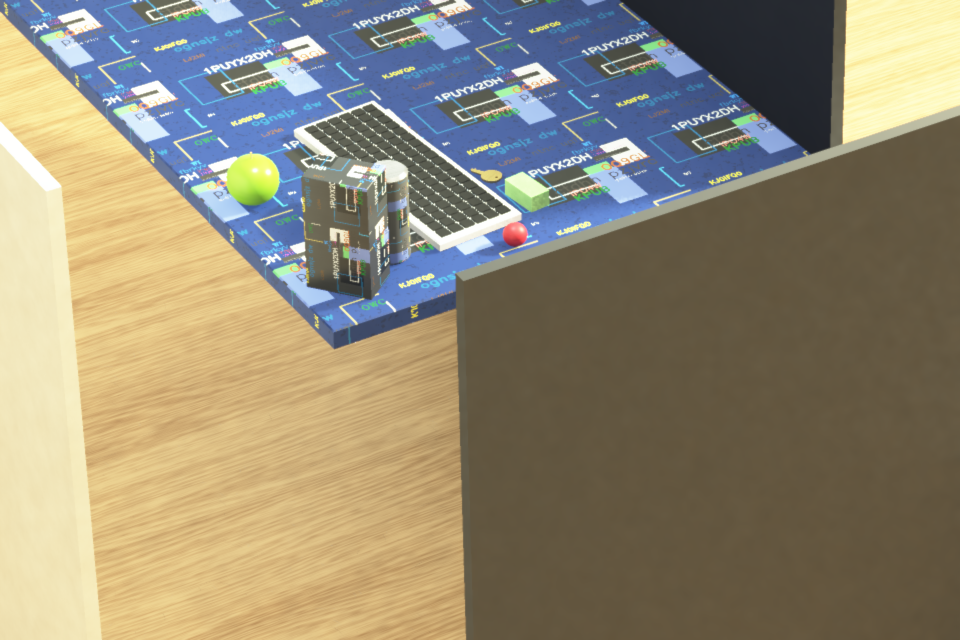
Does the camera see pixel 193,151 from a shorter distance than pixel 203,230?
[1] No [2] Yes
2
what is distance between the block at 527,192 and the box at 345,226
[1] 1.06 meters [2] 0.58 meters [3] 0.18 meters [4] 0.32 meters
4
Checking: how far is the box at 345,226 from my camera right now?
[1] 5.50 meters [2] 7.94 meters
1
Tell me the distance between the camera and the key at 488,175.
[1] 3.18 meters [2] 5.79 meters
2
